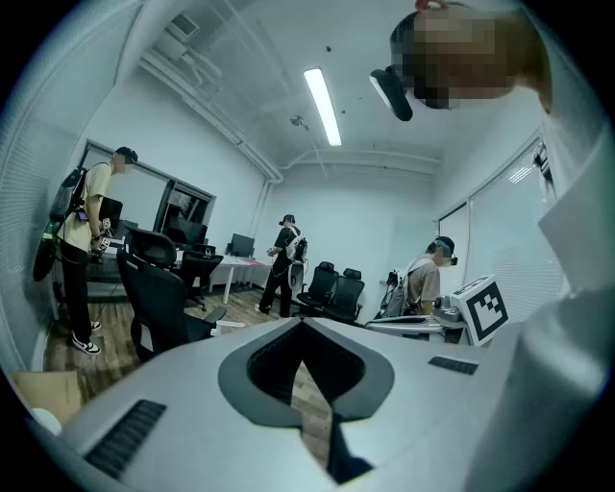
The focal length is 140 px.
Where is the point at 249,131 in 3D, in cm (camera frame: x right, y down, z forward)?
(-113.0, -235.1, 235.3)

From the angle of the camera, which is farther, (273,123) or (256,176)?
(256,176)

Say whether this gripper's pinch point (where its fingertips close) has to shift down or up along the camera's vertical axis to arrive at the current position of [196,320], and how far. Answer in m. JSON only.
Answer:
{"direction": "down", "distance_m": 0.572}

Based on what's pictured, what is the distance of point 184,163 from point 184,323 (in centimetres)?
237.7

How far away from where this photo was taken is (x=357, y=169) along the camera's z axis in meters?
3.045

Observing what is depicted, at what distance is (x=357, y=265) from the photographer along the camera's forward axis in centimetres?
284.1

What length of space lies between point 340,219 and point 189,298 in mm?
3165

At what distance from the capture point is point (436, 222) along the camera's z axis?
2252 mm

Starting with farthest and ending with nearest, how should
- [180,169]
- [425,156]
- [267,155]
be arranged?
[267,155]
[425,156]
[180,169]

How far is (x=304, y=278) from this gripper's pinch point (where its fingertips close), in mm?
3158

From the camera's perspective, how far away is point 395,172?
9.062 ft

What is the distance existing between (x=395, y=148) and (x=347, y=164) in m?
1.167

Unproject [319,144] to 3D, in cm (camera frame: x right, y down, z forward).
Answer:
(31.2, -225.4, 277.5)

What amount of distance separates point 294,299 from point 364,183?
3144mm

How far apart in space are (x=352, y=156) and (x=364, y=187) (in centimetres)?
78.8

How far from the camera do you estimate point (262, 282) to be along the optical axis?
360.7cm

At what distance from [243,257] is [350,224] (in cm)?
246.1

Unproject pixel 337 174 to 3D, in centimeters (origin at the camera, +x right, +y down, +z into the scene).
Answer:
(78.4, -175.9, 322.8)

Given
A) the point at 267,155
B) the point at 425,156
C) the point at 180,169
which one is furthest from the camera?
the point at 267,155

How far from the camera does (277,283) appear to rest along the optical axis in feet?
7.927

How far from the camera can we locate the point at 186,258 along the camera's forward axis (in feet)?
4.652

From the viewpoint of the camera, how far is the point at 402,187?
268.8cm

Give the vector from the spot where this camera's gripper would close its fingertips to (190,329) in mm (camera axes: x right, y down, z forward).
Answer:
(-880, 573, 732)

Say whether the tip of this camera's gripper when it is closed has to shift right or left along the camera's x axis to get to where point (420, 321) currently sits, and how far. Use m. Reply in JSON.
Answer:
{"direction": "right", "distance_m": 0.177}

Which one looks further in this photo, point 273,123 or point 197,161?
point 273,123

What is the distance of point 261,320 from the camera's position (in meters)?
2.177
